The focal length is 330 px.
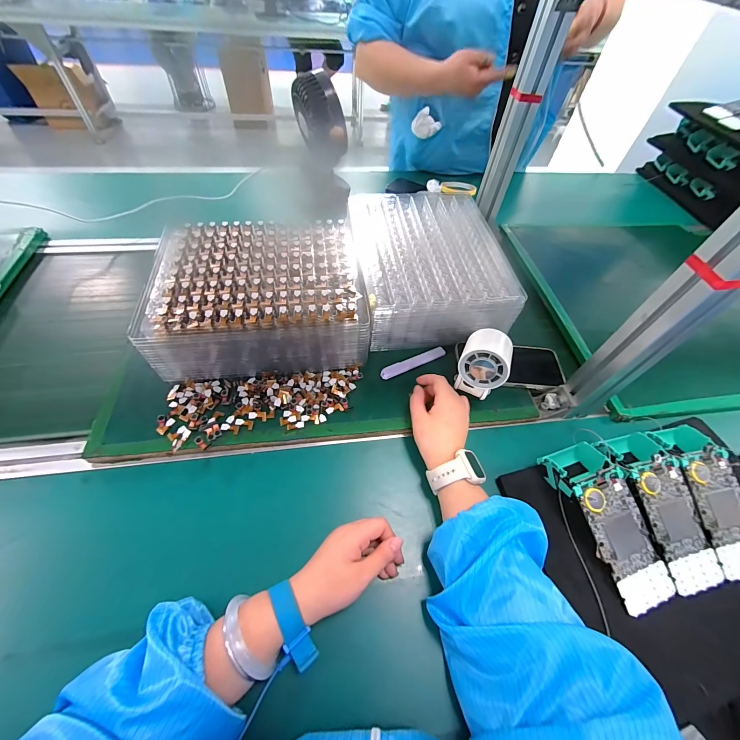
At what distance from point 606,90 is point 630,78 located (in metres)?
0.12

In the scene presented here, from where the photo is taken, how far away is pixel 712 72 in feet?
3.96

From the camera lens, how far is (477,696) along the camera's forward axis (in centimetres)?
27.9

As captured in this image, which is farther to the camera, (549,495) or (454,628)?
(549,495)

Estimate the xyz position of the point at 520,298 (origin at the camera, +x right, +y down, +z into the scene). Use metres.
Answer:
(0.224, -0.106, 0.485)

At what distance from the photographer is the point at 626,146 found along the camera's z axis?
1536 millimetres

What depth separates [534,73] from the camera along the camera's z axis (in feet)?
1.67

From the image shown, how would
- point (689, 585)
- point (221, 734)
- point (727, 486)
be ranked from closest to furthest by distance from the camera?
point (221, 734)
point (689, 585)
point (727, 486)

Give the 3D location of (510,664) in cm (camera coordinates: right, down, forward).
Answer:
(11.7, 24.4, 27.1)

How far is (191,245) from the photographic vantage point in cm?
47.0

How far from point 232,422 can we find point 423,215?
1.551 feet

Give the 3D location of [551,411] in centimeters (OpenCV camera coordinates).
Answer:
(26.6, 6.1, 47.9)

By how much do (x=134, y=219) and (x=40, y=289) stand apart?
0.793ft

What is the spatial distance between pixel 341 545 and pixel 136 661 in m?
0.18

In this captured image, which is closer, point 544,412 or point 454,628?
point 454,628

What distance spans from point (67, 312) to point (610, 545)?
33.68 inches

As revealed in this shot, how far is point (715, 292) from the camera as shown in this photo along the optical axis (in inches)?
11.40

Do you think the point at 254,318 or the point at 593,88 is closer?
the point at 254,318

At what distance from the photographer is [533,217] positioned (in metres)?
1.33

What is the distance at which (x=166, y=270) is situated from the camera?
0.44 meters

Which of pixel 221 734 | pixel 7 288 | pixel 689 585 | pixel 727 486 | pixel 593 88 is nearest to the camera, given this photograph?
pixel 221 734

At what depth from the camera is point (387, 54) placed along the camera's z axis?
73.6 centimetres

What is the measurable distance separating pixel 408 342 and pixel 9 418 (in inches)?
22.49
